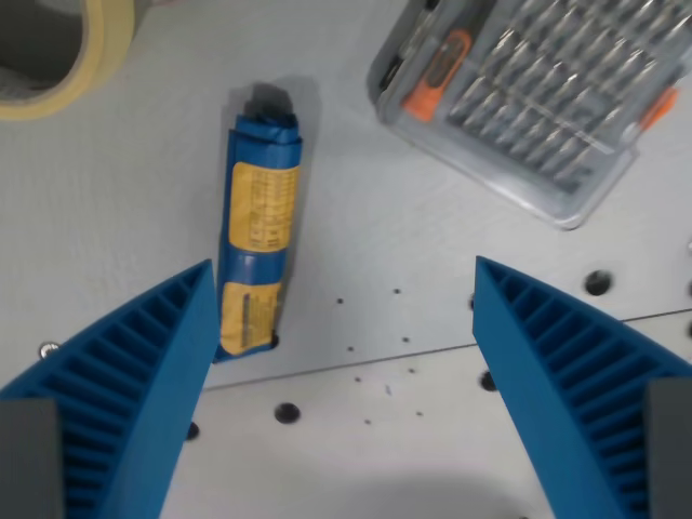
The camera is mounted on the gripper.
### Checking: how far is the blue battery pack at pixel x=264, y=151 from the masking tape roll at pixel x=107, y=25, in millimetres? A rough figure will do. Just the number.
90

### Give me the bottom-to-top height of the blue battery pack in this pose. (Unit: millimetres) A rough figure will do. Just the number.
31

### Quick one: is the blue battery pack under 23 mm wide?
No

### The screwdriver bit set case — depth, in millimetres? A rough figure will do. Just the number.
340

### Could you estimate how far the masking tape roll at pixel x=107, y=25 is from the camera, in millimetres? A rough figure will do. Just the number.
297

